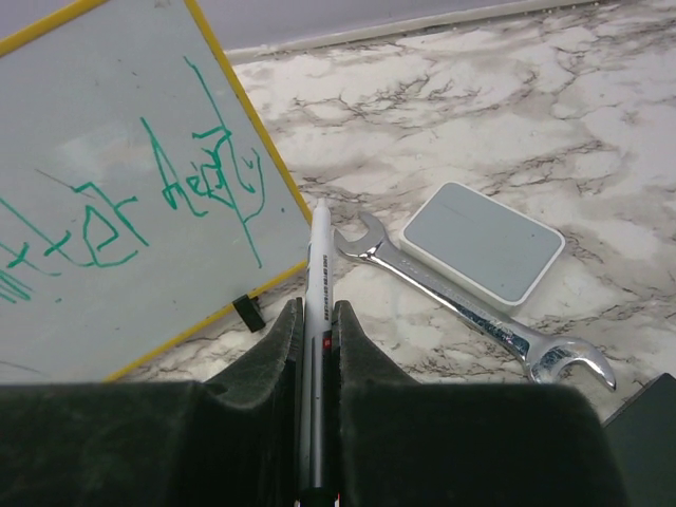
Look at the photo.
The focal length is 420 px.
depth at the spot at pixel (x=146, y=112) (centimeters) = 23.7
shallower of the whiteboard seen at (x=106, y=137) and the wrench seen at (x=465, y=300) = whiteboard
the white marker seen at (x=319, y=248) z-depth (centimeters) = 16.1
